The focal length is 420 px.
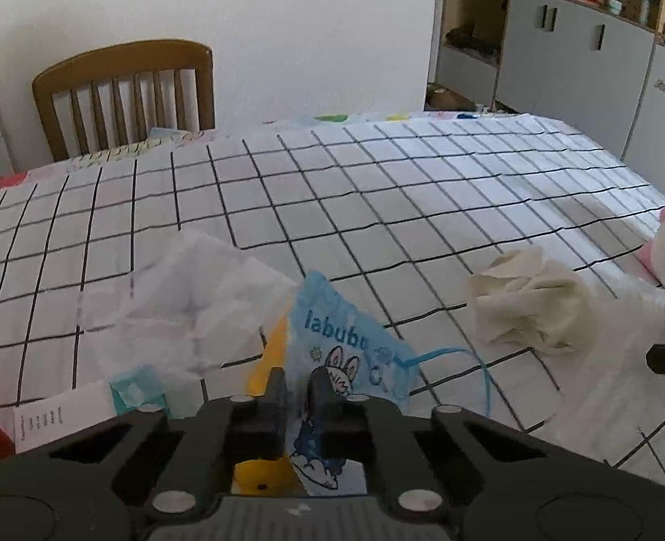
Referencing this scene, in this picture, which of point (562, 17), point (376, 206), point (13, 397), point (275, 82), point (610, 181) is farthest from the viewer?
point (562, 17)

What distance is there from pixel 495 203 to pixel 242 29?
2.892 ft

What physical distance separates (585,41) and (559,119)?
0.494 m

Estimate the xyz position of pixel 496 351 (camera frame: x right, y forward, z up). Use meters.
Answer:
(0.098, 0.235, -0.048)

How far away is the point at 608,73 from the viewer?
158.4cm

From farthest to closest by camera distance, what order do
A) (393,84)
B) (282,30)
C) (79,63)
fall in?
(393,84), (282,30), (79,63)

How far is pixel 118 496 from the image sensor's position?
0.189ft

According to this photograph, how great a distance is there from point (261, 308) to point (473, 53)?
281.9cm

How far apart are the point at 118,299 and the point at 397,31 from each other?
1178 mm

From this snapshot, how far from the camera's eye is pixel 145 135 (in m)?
0.923

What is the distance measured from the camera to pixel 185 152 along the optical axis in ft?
1.311

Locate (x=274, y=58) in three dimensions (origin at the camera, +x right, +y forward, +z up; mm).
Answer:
(-146, 1021, 570)

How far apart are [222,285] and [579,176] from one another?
1.379ft

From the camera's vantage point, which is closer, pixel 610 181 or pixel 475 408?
pixel 475 408

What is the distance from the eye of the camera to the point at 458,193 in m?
0.367

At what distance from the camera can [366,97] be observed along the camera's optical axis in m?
1.214

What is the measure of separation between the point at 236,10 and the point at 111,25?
316 mm

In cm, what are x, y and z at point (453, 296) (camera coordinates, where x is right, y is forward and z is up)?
(8.0, 26.9, -1.7)

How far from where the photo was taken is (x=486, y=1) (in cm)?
229.8

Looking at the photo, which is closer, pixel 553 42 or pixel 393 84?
pixel 393 84

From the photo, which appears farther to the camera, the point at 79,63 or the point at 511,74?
the point at 511,74

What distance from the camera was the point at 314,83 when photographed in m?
1.117

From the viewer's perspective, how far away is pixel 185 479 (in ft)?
0.208
